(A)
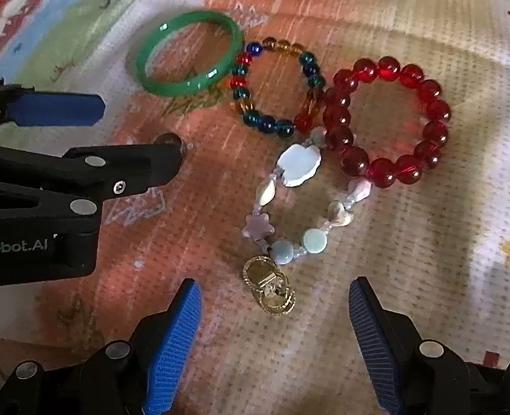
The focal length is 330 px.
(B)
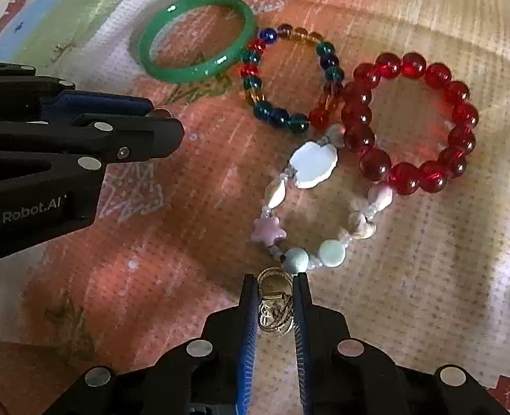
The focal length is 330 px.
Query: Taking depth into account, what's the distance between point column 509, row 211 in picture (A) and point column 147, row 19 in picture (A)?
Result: About 27.1cm.
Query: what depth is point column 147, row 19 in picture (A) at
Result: The depth is 21.9cm.
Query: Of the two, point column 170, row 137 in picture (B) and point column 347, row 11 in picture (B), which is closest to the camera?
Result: Point column 170, row 137 in picture (B), I think.
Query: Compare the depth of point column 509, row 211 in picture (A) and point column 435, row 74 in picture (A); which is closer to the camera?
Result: Point column 509, row 211 in picture (A) is the nearer one.
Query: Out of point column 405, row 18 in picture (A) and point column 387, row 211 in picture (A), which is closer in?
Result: Point column 387, row 211 in picture (A) is closer to the camera.
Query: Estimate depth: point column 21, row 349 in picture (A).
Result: 12.1cm or so.
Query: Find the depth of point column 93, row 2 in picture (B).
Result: 22.2cm.
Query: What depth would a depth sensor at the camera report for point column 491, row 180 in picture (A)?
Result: Estimated at 12.7cm.
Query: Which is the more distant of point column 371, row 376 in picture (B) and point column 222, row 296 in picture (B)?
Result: It would be point column 222, row 296 in picture (B).
